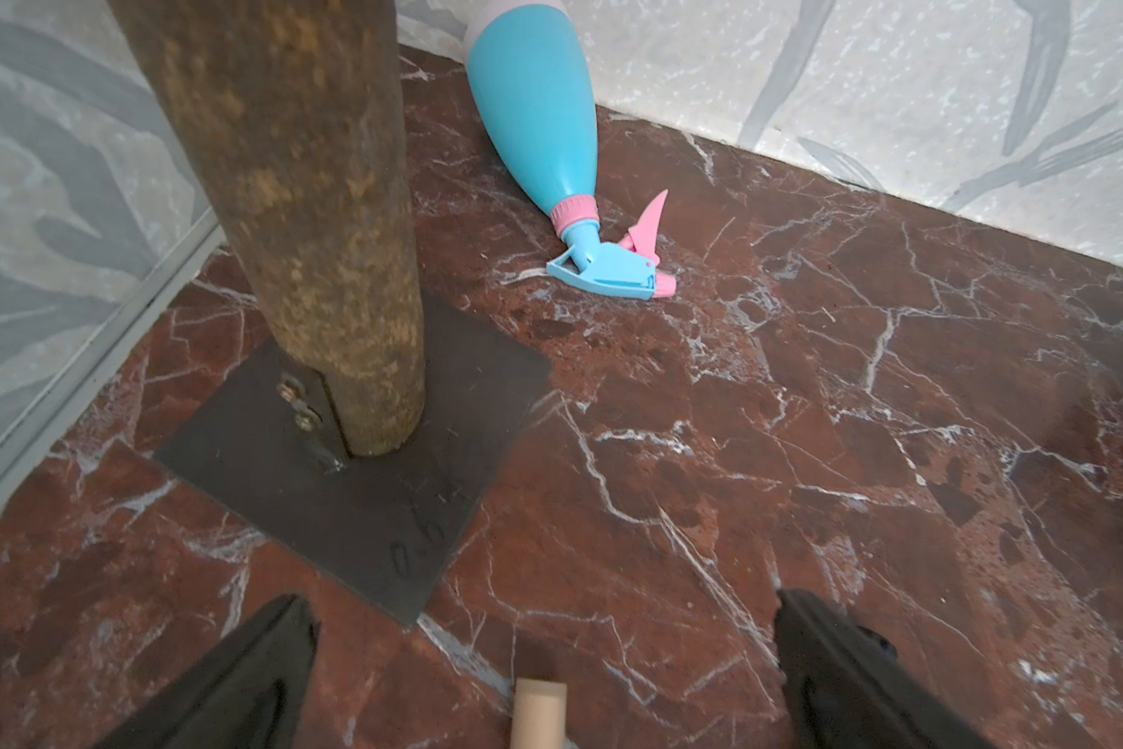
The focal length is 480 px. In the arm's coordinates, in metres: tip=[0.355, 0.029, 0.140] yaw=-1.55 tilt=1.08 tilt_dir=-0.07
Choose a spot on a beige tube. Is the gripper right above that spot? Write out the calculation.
Beige tube: pixel (541, 698)
Going straight down, the gripper lands at: (490, 657)
Offset right in the picture ≈ 0.019 m
Offset up in the picture ≈ -0.013 m
Picture right, in the arm's axes = (cos(yaw), sin(yaw)) = (cos(-1.55), sin(-1.55)) = (0.021, -1.000)
Picture up, in the arm's axes = (-sin(yaw), cos(yaw)) = (1.000, 0.021)
Move = offset right × picture right + offset up × picture up = 0.019 × (0.021, -1.000) + (-0.013) × (1.000, 0.021) = (-0.013, -0.019) m
Target = tip + move = (0.355, 0.029) + (-0.013, -0.019) = (0.342, 0.010) m
Length of the move = √((-0.013)² + (-0.019)²) = 0.023 m
Lined up (within 0.02 m)? 0.023 ≥ 0.02, so no
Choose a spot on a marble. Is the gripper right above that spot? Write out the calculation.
Marble: pixel (866, 425)
Going straight down, the gripper lands at: (490, 657)
Offset right in the picture ≈ 0.225 m
Offset up in the picture ≈ 0.117 m
Picture right, in the arm's axes = (cos(yaw), sin(yaw)) = (cos(-1.55), sin(-1.55)) = (0.021, -1.000)
Picture up, in the arm's axes = (-sin(yaw), cos(yaw)) = (1.000, 0.021)
Move = offset right × picture right + offset up × picture up = 0.225 × (0.021, -1.000) + 0.117 × (1.000, 0.021) = (0.122, -0.223) m
Target = tip + move = (0.355, 0.029) + (0.122, -0.223) = (0.477, -0.194) m
Length of the move = √(0.122² + (-0.223)²) = 0.254 m
Lined up (within 0.02 m)? 0.254 ≥ 0.02, so no
